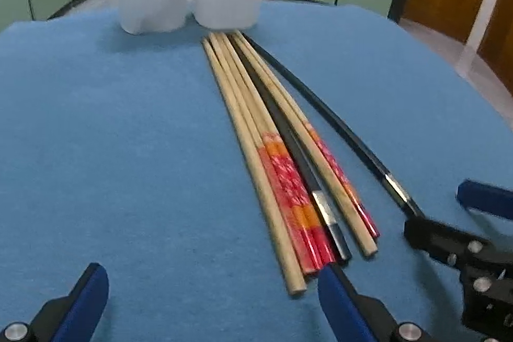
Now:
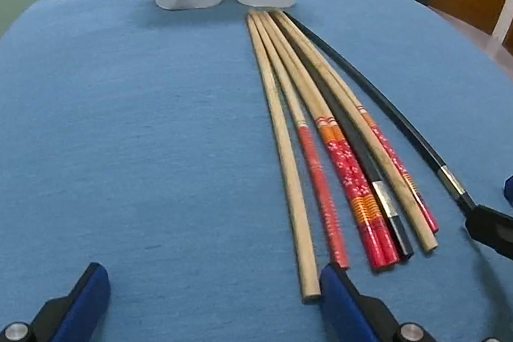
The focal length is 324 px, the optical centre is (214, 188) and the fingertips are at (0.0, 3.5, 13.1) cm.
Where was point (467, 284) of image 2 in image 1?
[410, 286]
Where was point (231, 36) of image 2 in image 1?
[191, 59]
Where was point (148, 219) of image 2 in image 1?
[132, 226]
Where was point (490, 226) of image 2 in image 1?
[424, 233]
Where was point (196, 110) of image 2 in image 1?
[167, 128]
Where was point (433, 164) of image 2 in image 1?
[378, 173]
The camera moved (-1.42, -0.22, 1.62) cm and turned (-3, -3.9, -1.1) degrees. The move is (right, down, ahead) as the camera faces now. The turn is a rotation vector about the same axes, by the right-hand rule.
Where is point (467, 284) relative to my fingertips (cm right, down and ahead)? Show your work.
In image 1: (410, 286)
Lens distortion: too large to triangulate
Depth ≈ 11.3 cm
Right of the camera ≈ 12.0 cm
Down from the camera ≈ 4.6 cm
Offset = (right, down, depth) - fingertips = (12.0, 4.6, 11.3) - (0.0, 3.5, 13.1) = (12.0, 1.1, -1.8) cm
Is that point where the fingertips would close? no
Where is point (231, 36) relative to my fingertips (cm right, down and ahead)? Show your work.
In image 1: (191, 59)
Lens distortion: too large to triangulate
Depth ≈ 23.2 cm
Right of the camera ≈ 1.3 cm
Down from the camera ≈ -11.8 cm
Offset = (right, down, depth) - fingertips = (1.3, -11.8, 23.2) - (0.0, 3.5, 13.1) = (1.3, -15.3, 10.1) cm
Is that point where the fingertips would close? no
